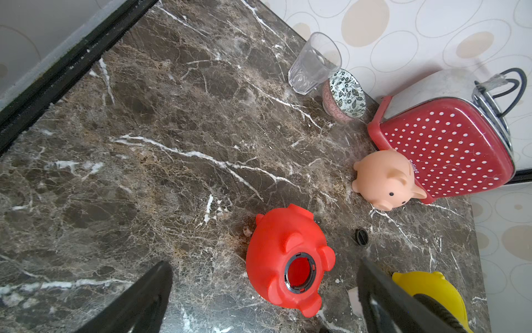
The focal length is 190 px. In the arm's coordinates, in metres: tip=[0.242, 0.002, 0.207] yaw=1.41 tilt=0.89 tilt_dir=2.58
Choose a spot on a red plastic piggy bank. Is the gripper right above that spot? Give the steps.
Red plastic piggy bank: pixel (289, 258)
Going straight down, the gripper lands at: (202, 247)
Error right in the picture ≈ 0.083 m
Error up in the picture ≈ -0.008 m
Picture right, in the arm's axes = (cos(yaw), sin(yaw)) = (cos(1.41), sin(1.41)) = (0.160, 0.987)
Picture up, in the arm's axes = (-sin(yaw), cos(yaw)) = (-0.987, 0.160)
Move = error right × picture right + error up × picture up = 0.083 × (0.160, 0.987) + (-0.008) × (-0.987, 0.160) = (0.021, 0.081) m
Goal = tip + move = (0.242, 0.002) + (0.021, 0.081) = (0.263, 0.083) m
Distance to move = √(0.021² + 0.081²) = 0.084 m
Lined up (within 0.02 m)? 0.084 ≥ 0.02, so no
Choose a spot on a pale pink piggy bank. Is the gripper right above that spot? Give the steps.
Pale pink piggy bank: pixel (385, 184)
Going straight down, the gripper lands at: (202, 247)
Error right in the picture ≈ 0.320 m
Error up in the picture ≈ 0.103 m
Picture right, in the arm's axes = (cos(yaw), sin(yaw)) = (cos(1.41), sin(1.41)) = (0.160, 0.987)
Picture up, in the arm's axes = (-sin(yaw), cos(yaw)) = (-0.987, 0.160)
Move = error right × picture right + error up × picture up = 0.320 × (0.160, 0.987) + 0.103 × (-0.987, 0.160) = (-0.050, 0.332) m
Goal = tip + move = (0.242, 0.002) + (-0.050, 0.332) = (0.192, 0.334) m
Distance to move = √((-0.050)² + 0.332²) = 0.336 m
Lined up (within 0.02 m)? 0.336 ≥ 0.02, so no
